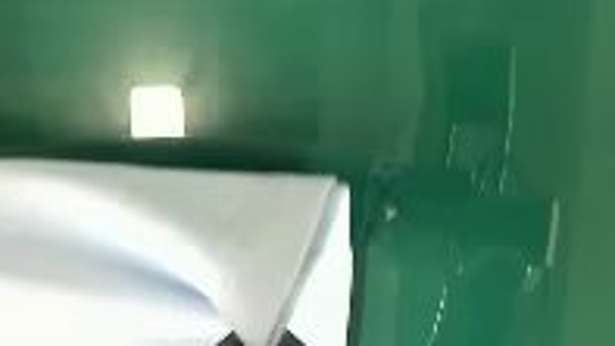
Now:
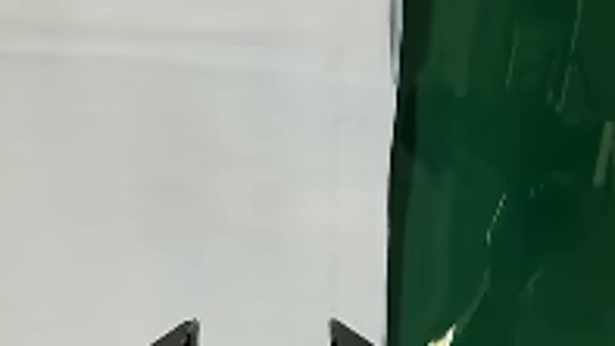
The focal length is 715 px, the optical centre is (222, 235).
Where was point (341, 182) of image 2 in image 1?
out of view
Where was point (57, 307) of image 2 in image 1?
out of view
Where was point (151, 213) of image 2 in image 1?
out of view
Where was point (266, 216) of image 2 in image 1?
out of view
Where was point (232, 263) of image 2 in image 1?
out of view
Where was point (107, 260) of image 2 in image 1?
out of view
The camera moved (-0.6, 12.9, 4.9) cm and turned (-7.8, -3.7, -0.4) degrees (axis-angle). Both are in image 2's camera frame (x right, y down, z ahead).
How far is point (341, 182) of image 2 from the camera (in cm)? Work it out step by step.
In image 1: out of view, so can't triangulate
Estimated depth ≈ 28.6 cm
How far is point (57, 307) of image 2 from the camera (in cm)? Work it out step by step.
In image 1: out of view, so can't triangulate
Estimated depth ≈ 35.0 cm
